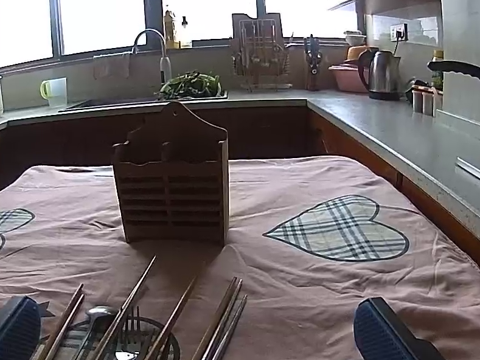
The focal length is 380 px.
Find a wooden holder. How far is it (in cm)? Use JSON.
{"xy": [173, 163], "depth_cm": 47.1}
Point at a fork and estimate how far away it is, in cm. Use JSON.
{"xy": [128, 339], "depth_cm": 32.7}
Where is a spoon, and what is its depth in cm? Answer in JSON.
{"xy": [101, 311], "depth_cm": 36.3}
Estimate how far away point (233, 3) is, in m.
2.091
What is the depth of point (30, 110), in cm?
191.3
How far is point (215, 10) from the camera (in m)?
2.111
